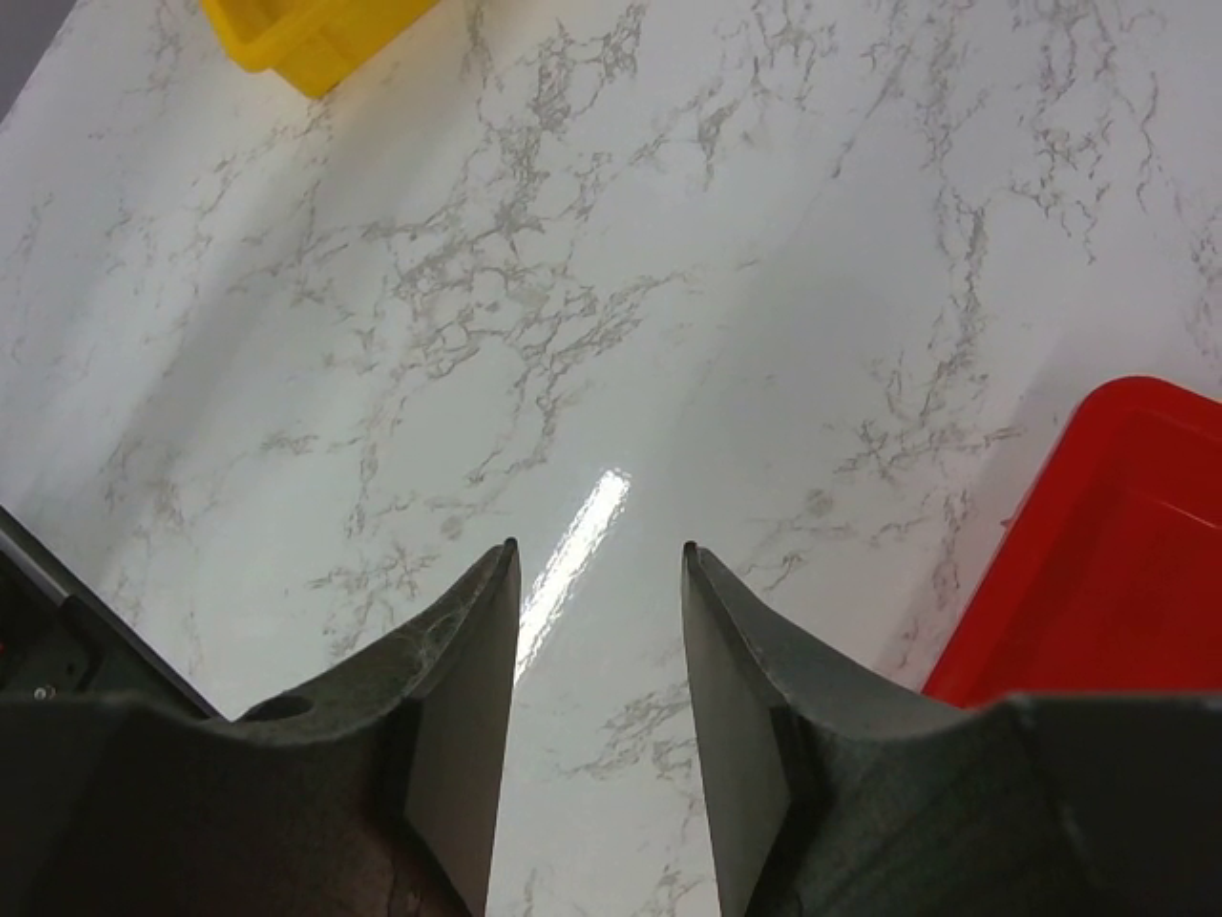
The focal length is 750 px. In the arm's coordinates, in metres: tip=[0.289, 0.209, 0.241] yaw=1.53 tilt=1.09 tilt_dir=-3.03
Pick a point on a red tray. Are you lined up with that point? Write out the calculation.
Red tray: pixel (1100, 591)
Going straight down, the gripper lands at: (727, 595)
Error right in the picture ≈ 0.161 m
Error up in the picture ≈ 0.000 m
Picture right, in the arm's axes = (cos(yaw), sin(yaw)) = (cos(1.53), sin(1.53)) = (0.041, 0.999)
Picture up, in the arm's axes = (-sin(yaw), cos(yaw)) = (-0.999, 0.041)
Move = error right · picture right + error up · picture up = 0.161 · (0.041, 0.999) + 0.000 · (-0.999, 0.041) = (0.007, 0.161) m
New position = tip + move = (0.289, 0.209) + (0.007, 0.161) = (0.296, 0.370) m
Length of the move = √(0.007² + 0.161²) = 0.161 m
Lined up (within 0.02 m)? 0.161 ≥ 0.02, so no
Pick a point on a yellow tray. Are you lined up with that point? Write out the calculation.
Yellow tray: pixel (312, 39)
Going straight down, the gripper lands at: (727, 595)
Error right in the picture ≈ -0.226 m
Error up in the picture ≈ 0.326 m
Picture right, in the arm's axes = (cos(yaw), sin(yaw)) = (cos(1.53), sin(1.53)) = (0.041, 0.999)
Picture up, in the arm's axes = (-sin(yaw), cos(yaw)) = (-0.999, 0.041)
Move = error right · picture right + error up · picture up = -0.226 · (0.041, 0.999) + 0.326 · (-0.999, 0.041) = (-0.335, -0.212) m
New position = tip + move = (0.289, 0.209) + (-0.335, -0.212) = (-0.046, -0.003) m
Length of the move = √((-0.335)² + (-0.212)²) = 0.396 m
Lined up (within 0.02 m)? 0.396 ≥ 0.02, so no
